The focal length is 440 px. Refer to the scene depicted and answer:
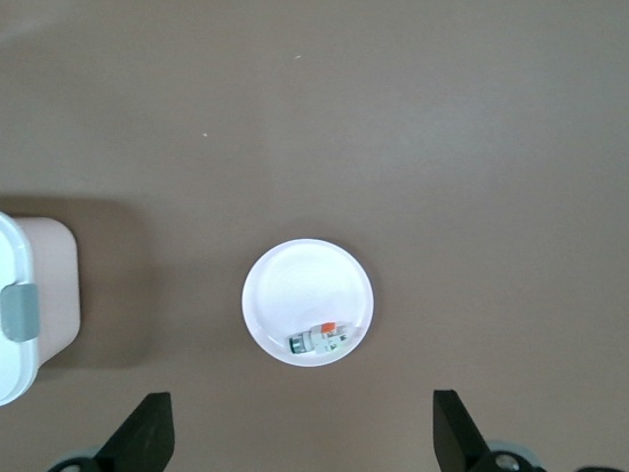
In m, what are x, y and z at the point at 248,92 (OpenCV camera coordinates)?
(-0.090, -0.199, 0.616)

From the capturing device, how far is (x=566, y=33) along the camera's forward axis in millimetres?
572

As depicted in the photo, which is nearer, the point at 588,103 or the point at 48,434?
the point at 588,103

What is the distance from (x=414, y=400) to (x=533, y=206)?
0.327 meters

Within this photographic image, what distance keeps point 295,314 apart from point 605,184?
468 millimetres

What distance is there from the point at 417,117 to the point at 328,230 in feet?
0.651

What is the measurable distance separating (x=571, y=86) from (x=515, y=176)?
140 millimetres

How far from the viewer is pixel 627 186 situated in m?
0.586

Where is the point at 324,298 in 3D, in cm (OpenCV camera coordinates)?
(1.4, 9.0, 63.2)

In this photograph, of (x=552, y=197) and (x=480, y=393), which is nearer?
(x=552, y=197)

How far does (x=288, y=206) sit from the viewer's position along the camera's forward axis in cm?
62.8

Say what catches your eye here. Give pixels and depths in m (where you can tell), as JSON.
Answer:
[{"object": "white-and-clear switch", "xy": [320, 341]}, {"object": "pale pink plate", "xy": [289, 281], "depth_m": 0.634}]

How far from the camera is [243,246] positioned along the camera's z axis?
2.100 ft

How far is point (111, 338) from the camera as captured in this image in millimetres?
672

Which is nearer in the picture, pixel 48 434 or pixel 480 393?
pixel 480 393

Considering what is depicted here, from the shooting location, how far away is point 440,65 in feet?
1.936

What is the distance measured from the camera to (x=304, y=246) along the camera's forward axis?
2.038 ft

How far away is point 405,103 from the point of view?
60.0cm
